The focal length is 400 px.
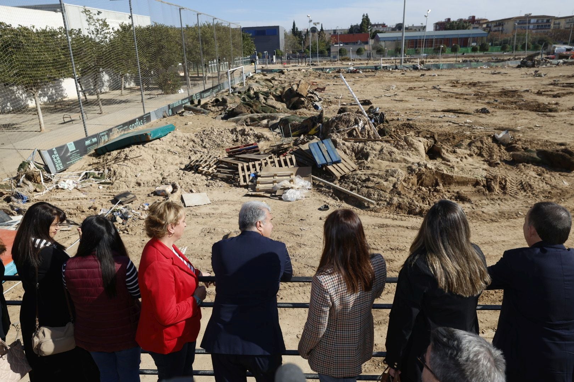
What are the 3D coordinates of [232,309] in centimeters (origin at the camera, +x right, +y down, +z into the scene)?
(-35, 78, 261)

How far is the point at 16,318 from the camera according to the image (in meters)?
6.60

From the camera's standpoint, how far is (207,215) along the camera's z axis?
1059 centimetres

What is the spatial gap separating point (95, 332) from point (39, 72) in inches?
653

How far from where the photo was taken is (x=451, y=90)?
103 ft

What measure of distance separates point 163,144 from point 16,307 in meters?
8.78

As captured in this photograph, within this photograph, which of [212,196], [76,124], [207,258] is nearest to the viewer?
[207,258]

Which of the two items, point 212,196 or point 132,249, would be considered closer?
point 132,249

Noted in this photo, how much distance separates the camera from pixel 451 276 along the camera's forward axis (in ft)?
7.82

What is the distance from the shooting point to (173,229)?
2820 millimetres

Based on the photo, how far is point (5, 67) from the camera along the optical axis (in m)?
14.4

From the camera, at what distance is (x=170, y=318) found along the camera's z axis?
8.62ft

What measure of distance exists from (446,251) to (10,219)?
10.5m

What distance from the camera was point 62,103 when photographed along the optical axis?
21922mm

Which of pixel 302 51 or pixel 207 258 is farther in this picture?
pixel 302 51

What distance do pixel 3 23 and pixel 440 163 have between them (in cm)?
1611

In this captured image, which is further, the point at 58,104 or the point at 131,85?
the point at 131,85

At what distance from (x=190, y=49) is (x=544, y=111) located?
2444cm

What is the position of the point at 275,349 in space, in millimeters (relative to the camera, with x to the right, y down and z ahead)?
(-74, 1048, 2633)

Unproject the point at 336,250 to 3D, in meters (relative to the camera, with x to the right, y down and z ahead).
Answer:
(0.31, 0.38, 2.52)

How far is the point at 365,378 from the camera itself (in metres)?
3.15

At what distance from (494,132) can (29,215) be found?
1791cm

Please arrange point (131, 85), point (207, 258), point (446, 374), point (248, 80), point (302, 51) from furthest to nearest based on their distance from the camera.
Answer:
point (302, 51) > point (248, 80) > point (131, 85) > point (207, 258) > point (446, 374)
